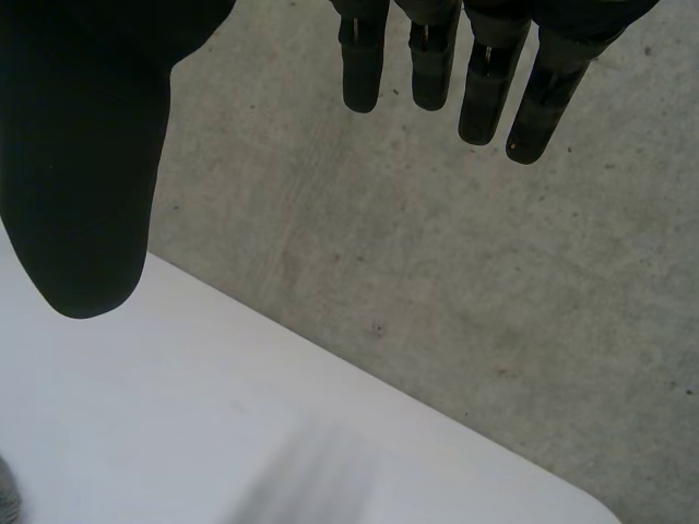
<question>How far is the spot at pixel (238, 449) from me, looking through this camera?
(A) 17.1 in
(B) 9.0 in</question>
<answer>A</answer>
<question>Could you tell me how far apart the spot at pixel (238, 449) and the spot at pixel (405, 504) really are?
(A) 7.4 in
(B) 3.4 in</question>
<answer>A</answer>
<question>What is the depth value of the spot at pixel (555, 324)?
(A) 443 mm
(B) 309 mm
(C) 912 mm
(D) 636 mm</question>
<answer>D</answer>
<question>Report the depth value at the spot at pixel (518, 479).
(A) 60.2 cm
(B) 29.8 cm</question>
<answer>A</answer>
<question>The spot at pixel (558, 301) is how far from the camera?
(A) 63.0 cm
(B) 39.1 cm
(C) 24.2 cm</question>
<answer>A</answer>
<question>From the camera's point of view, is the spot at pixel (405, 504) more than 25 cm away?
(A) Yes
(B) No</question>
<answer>A</answer>
